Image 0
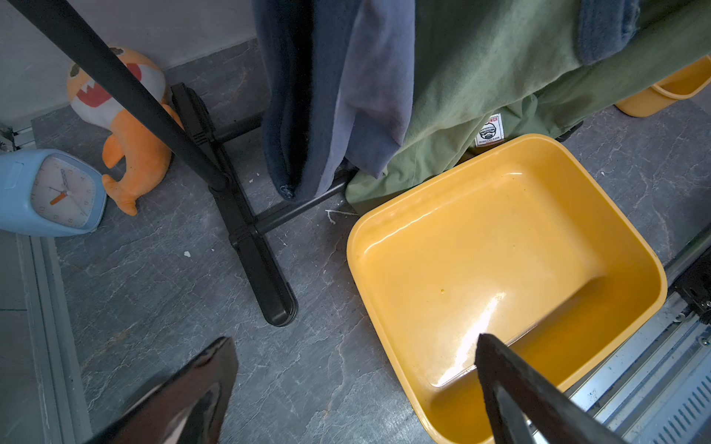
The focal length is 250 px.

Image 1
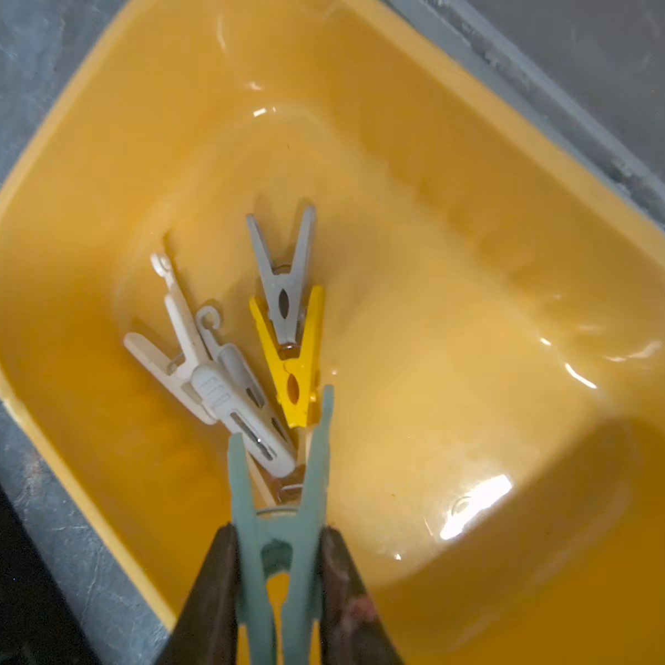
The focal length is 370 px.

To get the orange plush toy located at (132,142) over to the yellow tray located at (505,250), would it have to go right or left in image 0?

right

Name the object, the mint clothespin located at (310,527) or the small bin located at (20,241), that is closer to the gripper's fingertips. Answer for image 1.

the mint clothespin

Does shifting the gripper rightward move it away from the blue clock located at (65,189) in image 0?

yes

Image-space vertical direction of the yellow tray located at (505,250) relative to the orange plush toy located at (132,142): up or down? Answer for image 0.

down

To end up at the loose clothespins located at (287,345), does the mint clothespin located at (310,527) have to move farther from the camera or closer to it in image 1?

farther

